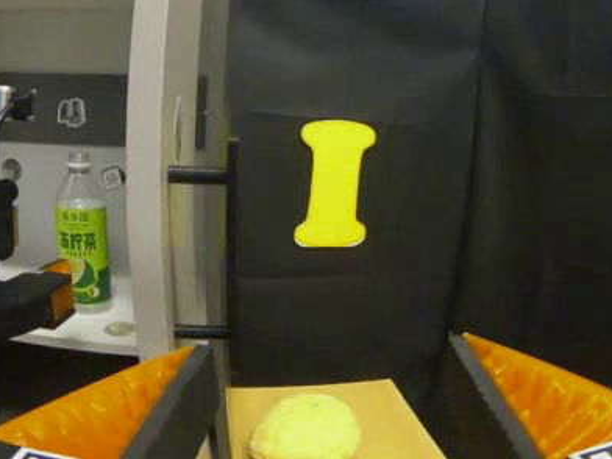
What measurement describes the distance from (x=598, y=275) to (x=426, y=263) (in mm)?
454

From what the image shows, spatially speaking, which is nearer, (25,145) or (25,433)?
(25,433)

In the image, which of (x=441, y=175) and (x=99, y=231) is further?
(x=441, y=175)

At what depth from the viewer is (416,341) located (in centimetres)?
128.6

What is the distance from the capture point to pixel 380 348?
125.6 centimetres

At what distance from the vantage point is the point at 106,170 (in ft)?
2.492

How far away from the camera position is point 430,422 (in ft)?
4.494

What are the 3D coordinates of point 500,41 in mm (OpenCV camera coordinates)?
(484, -506, 1087)

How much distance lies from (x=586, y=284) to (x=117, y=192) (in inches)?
35.01

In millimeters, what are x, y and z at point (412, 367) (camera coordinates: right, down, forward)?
(280, 437, 1305)

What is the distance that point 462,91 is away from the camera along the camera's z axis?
1152 millimetres

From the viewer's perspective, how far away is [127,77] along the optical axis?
721 millimetres

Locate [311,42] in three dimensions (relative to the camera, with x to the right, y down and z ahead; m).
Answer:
(0.011, -0.452, 1.010)

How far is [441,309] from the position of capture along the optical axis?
1.288 meters

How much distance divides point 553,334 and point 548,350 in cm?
4.4

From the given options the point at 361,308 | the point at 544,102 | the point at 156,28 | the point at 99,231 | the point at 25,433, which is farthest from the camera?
the point at 361,308

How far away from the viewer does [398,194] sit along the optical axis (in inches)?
45.87

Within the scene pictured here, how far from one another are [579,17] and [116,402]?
3.616 feet

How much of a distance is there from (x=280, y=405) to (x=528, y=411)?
2.428ft

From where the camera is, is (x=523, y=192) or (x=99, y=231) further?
(x=523, y=192)

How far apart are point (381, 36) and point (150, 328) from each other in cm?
102.2

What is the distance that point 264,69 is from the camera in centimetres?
99.6

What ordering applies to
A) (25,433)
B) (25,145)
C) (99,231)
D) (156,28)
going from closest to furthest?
1. (25,433)
2. (156,28)
3. (99,231)
4. (25,145)
